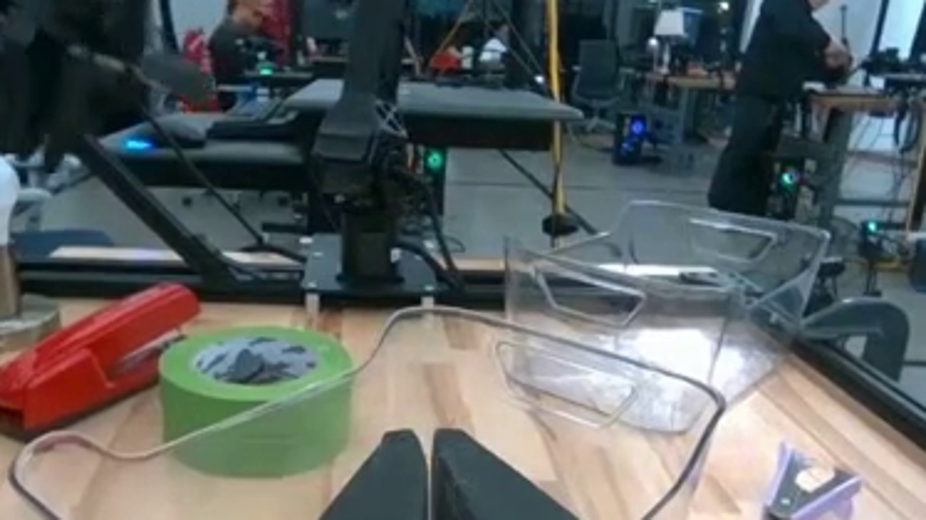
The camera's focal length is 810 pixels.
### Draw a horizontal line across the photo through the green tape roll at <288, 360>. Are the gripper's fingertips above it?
No.

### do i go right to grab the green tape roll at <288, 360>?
No

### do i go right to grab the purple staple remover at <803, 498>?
Yes

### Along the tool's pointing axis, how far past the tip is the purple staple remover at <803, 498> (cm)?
Along the tool axis, the purple staple remover at <803, 498> sits beyond the tool tip by 28.3 centimetres.

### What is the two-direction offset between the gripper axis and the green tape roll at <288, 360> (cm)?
To center the green tape roll at <288, 360> on the tool axis, the gripper moves 5.3 centimetres to the left and 14.4 centimetres down.

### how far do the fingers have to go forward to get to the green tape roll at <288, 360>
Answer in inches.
Counting only the direction the gripper points, the green tape roll at <288, 360> is ahead of the jaw tips by 14.8 inches.

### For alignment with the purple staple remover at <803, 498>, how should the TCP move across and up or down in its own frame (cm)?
The alignment correction needed for the purple staple remover at <803, 498> in the tool frame is 23.6 centimetres to the right and 18.7 centimetres down.

